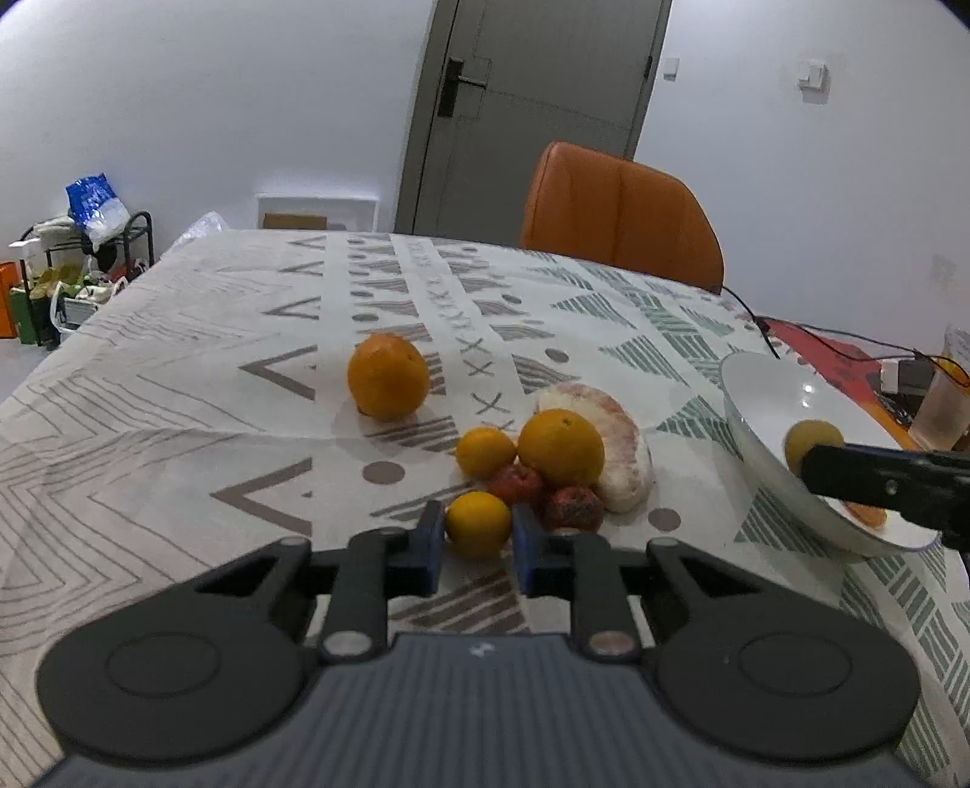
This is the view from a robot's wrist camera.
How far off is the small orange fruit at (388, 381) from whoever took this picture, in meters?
About 0.203 m.
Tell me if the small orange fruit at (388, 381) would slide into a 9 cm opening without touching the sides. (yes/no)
yes
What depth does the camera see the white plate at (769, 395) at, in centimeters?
It's 30.0 cm away.
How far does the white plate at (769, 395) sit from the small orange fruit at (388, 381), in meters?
Around 0.284 m, point to point.
